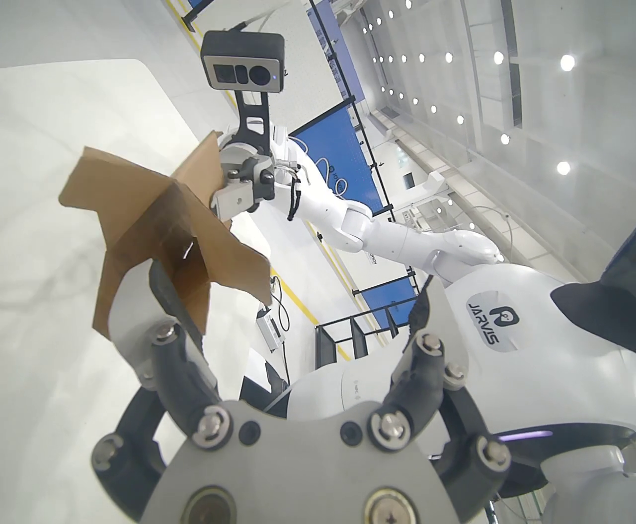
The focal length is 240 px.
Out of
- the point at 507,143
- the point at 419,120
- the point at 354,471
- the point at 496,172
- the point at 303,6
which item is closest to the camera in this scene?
the point at 354,471

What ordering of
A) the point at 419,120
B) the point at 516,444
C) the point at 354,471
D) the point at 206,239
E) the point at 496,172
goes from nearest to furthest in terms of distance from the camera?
the point at 354,471 → the point at 206,239 → the point at 516,444 → the point at 496,172 → the point at 419,120

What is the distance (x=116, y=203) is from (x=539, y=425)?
0.461 metres

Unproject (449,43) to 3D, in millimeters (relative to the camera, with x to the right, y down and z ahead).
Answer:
(2527, -3859, 3785)

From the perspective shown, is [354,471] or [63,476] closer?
[354,471]

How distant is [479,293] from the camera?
14.52 inches

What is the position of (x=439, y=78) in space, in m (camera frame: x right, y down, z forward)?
(2.687, -3.720, 4.463)

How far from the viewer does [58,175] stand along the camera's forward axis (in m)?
0.290

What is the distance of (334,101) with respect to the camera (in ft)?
8.317

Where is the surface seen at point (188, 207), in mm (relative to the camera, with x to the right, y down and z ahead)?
(-62, -31, 126)

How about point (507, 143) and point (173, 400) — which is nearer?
point (173, 400)

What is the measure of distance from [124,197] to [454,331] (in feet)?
0.519

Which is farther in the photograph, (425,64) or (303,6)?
(425,64)

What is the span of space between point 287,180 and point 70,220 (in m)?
0.287

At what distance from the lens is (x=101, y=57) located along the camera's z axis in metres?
1.143

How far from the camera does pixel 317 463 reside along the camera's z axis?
5.1 centimetres

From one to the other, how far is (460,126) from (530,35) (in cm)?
209.9

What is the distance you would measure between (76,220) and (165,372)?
0.359 meters

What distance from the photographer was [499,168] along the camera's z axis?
399.4cm

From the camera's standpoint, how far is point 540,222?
11.875 ft

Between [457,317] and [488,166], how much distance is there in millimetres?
5326

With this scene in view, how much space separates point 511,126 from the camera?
357.4 cm

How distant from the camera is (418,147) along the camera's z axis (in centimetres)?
567.6
